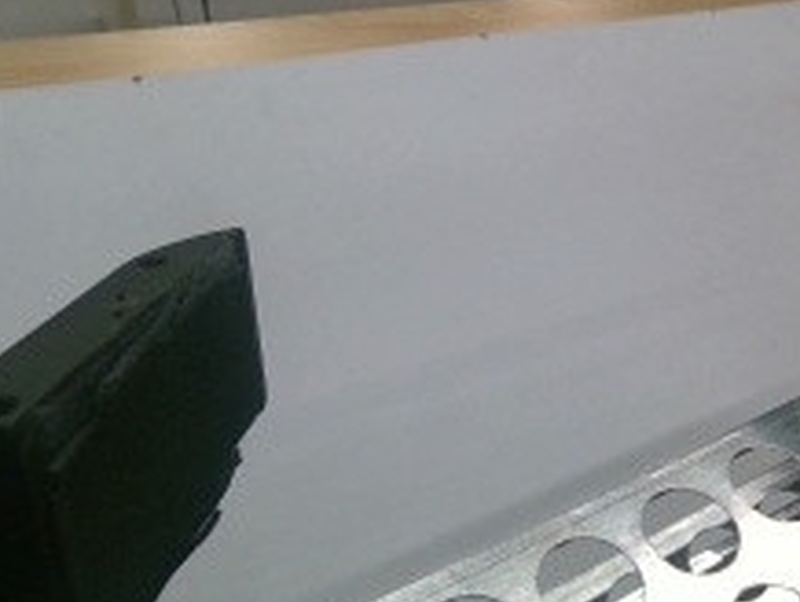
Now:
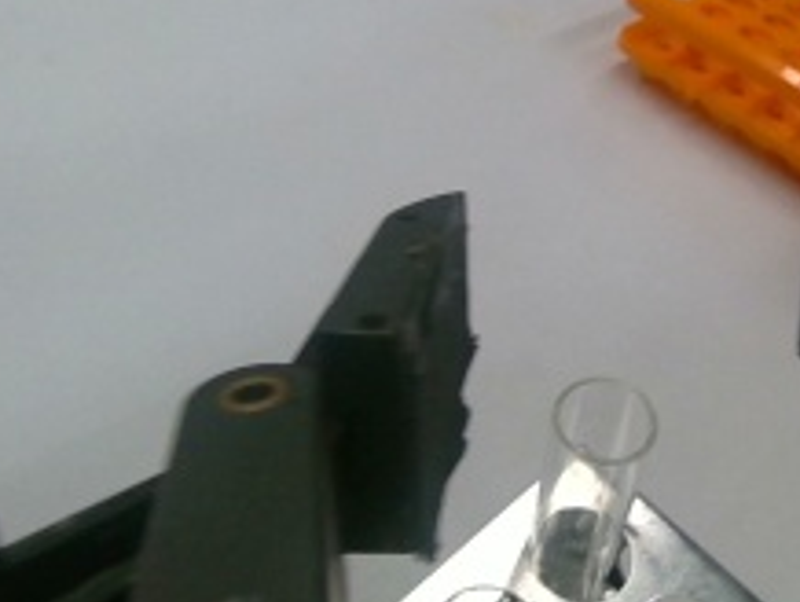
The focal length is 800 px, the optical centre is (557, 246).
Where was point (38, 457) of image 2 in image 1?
[507, 338]
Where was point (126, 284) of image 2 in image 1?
[547, 244]
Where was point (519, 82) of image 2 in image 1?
out of view
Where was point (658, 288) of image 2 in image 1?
out of view
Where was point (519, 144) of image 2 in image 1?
out of view
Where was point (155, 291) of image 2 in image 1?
[567, 252]
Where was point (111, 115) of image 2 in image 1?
[520, 138]
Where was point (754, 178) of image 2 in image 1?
out of view
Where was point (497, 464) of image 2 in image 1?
out of view
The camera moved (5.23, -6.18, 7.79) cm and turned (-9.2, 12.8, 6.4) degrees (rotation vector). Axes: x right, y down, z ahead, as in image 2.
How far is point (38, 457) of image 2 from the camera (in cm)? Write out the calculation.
In image 1: (507, 338)
Lens distortion: small
Corrected for the turn = (507, 338) rotated by (9.2, -12.8, -6.4) degrees = (327, 225)
Disparity in x = 327 - 38 = 289 px
Pixels from centre = 327 - 557 = -230 px
Depth = (focal length * move right - pixels from centre * move ahead) / disparity = (800 * 5.23 - (-230) * 7.79) / 289 = (4184 - (-1791.7)) / 289 = 5975.7 / 289 = 20.7 cm
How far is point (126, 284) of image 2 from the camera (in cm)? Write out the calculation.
In image 1: (547, 244)
Lens distortion: small
Corrected for the turn = (547, 244) rotated by (9.2, -12.8, -6.4) degrees = (356, 124)
Disparity in x = 356 - 126 = 230 px
Pixels from centre = 356 - 557 = -201 px
Depth = (focal length * move right - pixels from centre * move ahead) / disparity = (800 * 5.23 - (-201) * 7.79) / 230 = (4184 - (-1565.79)) / 230 = 5749.79 / 230 = 25.0 cm
